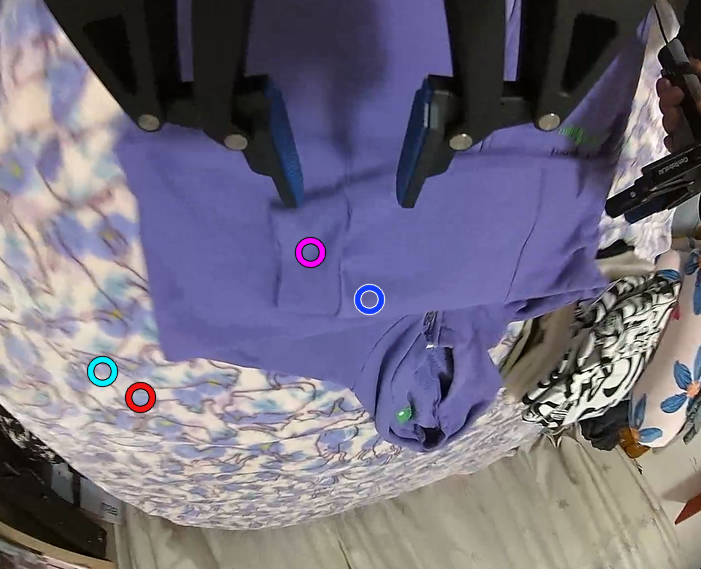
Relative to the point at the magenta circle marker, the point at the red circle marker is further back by 6.3 cm.
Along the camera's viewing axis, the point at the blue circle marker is 24.8 cm out.
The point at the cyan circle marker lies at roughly 24.1 cm from the camera.
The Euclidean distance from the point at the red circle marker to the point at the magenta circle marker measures 27.8 cm.
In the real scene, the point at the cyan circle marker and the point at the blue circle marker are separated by 30.0 cm, point to point.
